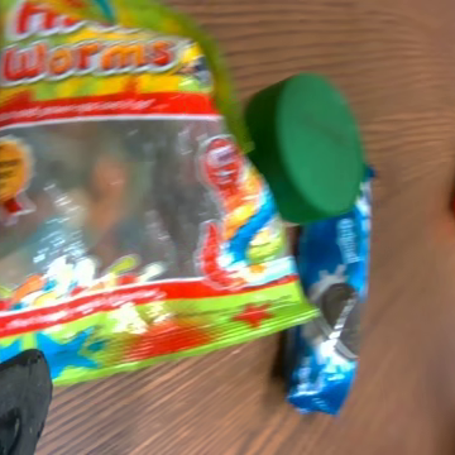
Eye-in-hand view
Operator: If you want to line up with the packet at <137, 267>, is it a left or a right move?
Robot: Left
